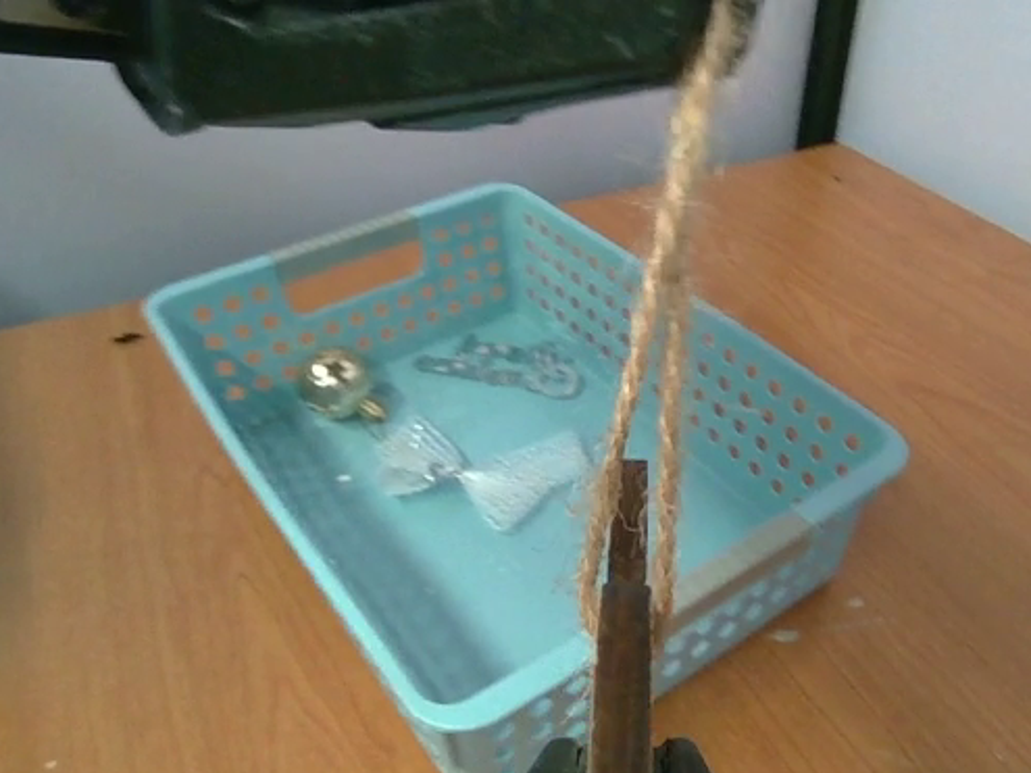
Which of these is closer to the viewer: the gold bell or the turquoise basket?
The turquoise basket.

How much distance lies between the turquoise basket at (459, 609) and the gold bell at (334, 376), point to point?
Roughly 6.1 in.

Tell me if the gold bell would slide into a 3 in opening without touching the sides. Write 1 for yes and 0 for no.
1

